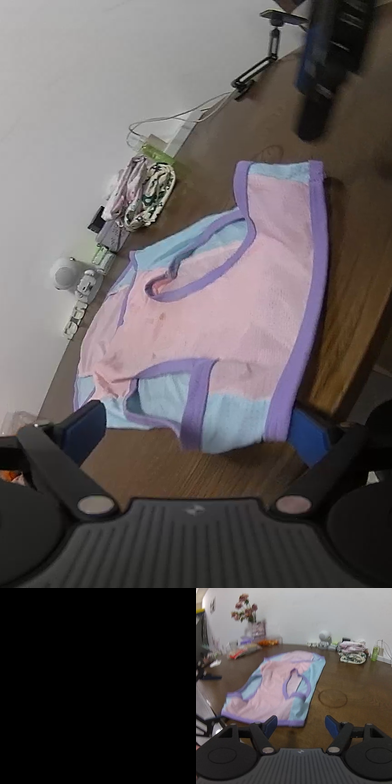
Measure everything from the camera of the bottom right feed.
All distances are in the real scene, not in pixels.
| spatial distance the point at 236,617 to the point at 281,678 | 967 millimetres |
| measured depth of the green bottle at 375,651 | 523 millimetres |
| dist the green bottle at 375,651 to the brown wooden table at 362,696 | 454 millimetres |
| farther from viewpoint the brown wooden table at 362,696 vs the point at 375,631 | the point at 375,631 |
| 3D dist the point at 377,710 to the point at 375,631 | 615 millimetres |
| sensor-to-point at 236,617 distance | 848 millimetres |
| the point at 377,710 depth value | 220 millimetres |
